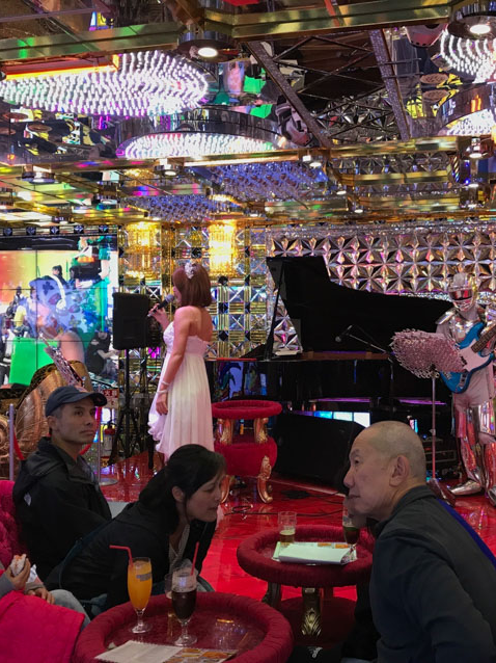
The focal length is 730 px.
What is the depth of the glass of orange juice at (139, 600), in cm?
239.5
